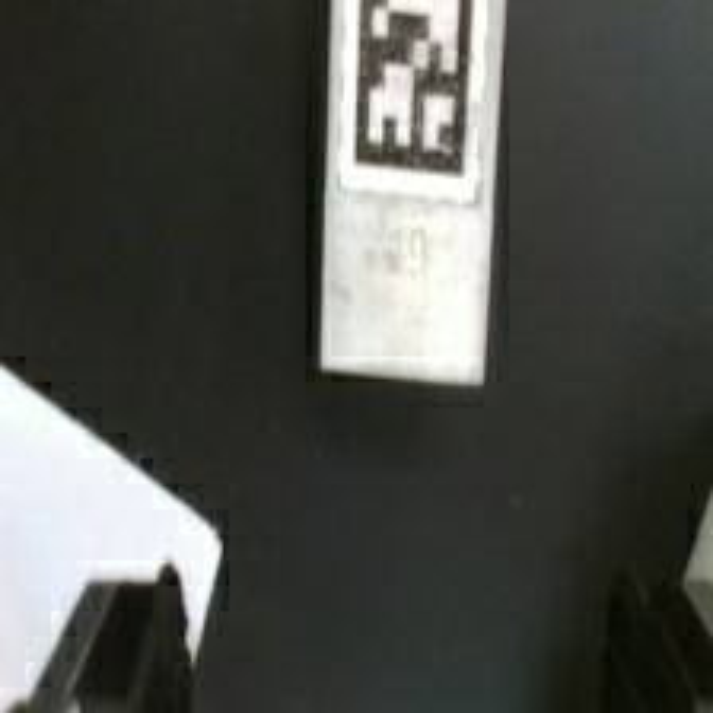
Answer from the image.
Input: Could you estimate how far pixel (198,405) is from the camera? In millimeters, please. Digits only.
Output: 121
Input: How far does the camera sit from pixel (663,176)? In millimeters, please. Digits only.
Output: 120
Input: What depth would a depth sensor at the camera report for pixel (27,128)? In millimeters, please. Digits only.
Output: 114
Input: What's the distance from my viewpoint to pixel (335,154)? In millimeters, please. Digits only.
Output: 87
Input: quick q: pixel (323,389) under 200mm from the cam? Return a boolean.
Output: True
